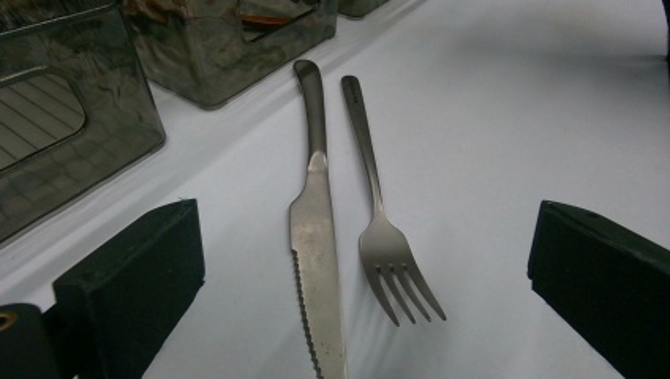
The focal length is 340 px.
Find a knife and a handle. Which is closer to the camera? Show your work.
Knife: pixel (313, 229), depth ≈ 16.3 cm
Handle: pixel (350, 81), depth ≈ 24.8 cm
Compare the depths: 16.3 < 24.8
Closer to the camera: knife
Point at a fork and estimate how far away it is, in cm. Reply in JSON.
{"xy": [387, 256], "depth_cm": 15.5}
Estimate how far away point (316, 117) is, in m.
0.215
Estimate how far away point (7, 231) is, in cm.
14.6
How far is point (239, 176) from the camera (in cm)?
18.5
